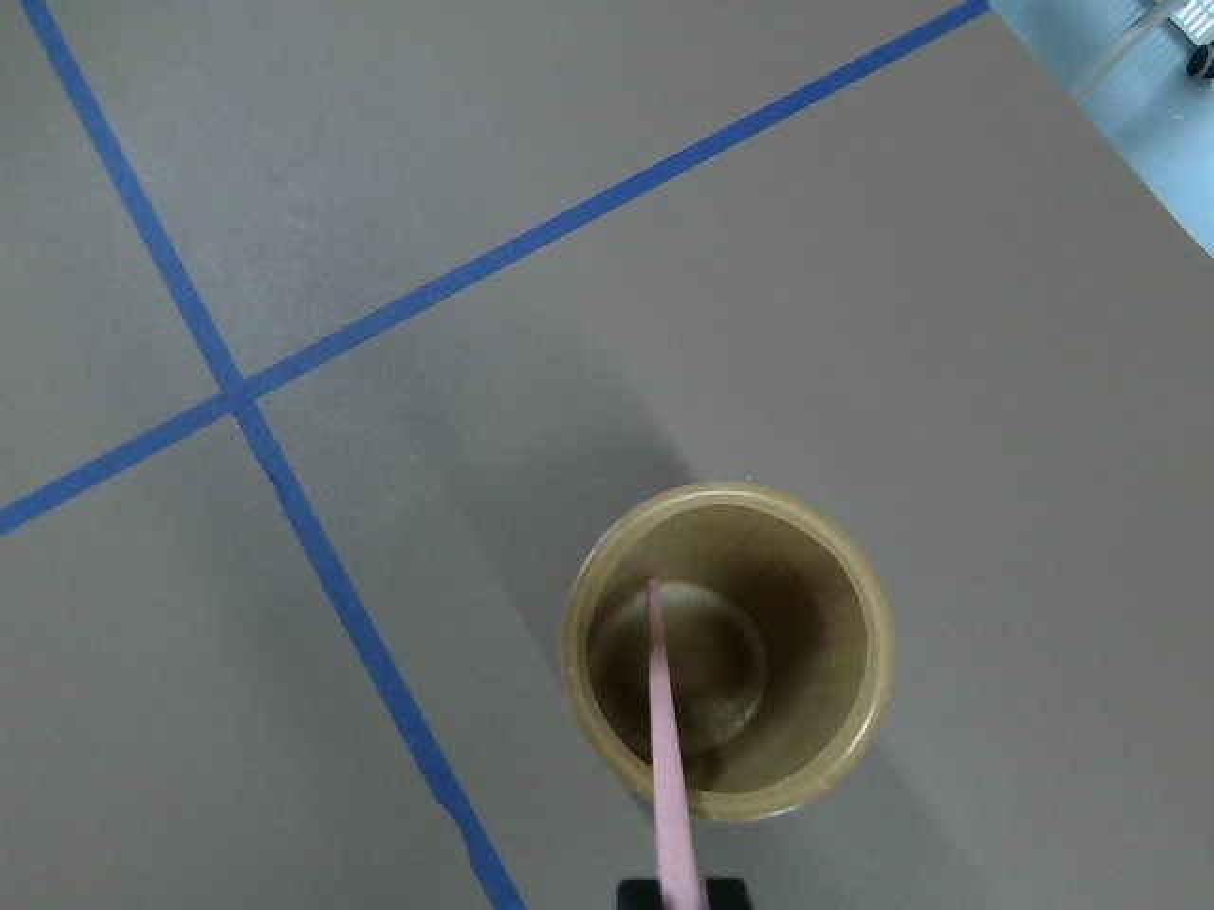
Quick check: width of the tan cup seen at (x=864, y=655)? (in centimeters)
About 8.2 cm, judging by the image.

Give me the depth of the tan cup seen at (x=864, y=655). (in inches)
It's about 8.7 in away.

